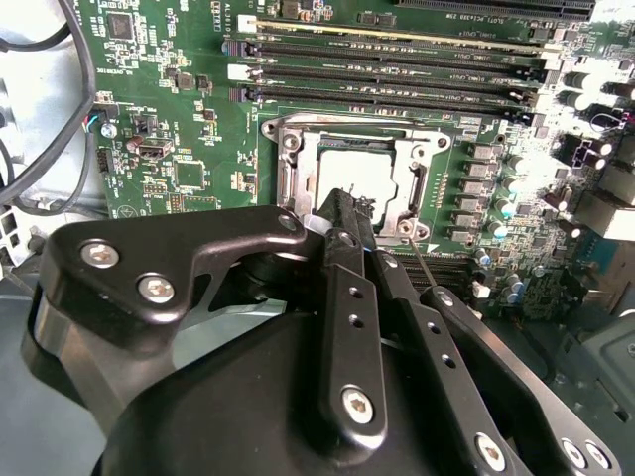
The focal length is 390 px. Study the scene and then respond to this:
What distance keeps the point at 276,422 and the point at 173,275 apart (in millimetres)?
34

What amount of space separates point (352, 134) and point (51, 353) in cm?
17.1

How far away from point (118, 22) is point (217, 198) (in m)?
0.100

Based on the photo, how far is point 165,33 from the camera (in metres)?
0.190

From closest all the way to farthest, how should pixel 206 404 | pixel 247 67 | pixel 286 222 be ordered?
1. pixel 206 404
2. pixel 286 222
3. pixel 247 67

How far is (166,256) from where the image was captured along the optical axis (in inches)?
3.18

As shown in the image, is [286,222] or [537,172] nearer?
[286,222]

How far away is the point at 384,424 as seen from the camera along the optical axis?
64mm

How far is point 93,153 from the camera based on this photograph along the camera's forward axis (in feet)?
0.760

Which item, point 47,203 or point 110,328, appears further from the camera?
point 47,203

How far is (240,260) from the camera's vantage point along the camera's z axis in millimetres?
108

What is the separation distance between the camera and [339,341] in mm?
77

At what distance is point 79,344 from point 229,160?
0.534 ft

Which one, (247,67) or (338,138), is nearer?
(247,67)

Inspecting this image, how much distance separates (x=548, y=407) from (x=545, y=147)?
17.3 cm

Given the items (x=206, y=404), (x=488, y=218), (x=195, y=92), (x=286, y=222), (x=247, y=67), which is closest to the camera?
(x=206, y=404)

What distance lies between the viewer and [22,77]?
209 millimetres

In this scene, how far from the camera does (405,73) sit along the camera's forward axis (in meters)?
0.196

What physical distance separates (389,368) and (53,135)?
0.772 feet

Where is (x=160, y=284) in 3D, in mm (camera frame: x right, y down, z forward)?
(-29, 9, 73)

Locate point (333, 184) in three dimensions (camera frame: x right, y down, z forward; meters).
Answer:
(0.010, -0.028, 0.219)

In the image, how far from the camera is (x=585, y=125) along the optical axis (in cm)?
21.0

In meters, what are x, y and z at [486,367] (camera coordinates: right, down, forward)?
(0.043, 0.034, 0.099)
